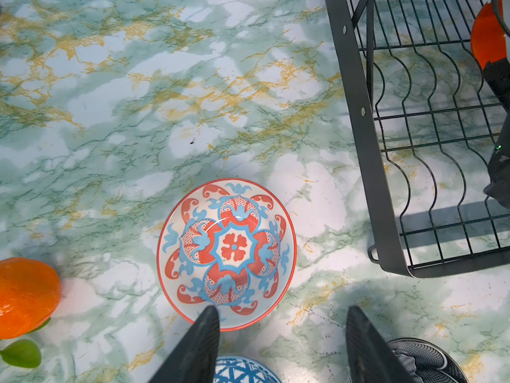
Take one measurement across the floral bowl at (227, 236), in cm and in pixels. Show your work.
True span ≈ 12.3 cm
Opposite edges: (160, 234), (293, 272)
Span in pixels = √((293 - 160)² + (272 - 234)²) = 138 px
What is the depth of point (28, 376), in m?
0.238
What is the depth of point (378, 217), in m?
0.250
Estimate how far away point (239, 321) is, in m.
0.217
